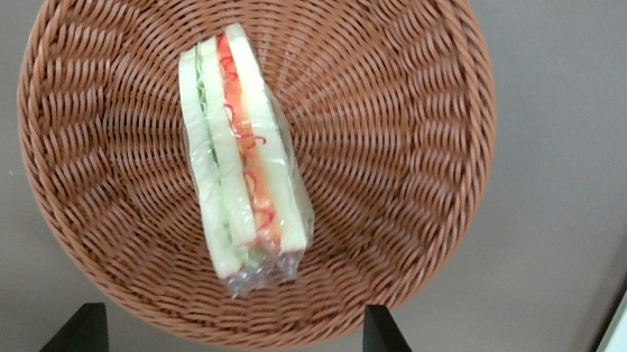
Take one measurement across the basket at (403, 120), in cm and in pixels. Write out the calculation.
Physical size ≈ 28.9 cm
Edges: (19, 122), (495, 122)
Apparent size = 495 − 19 = 476 px
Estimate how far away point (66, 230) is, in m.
0.286
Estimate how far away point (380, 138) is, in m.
0.304
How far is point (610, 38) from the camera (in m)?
0.294
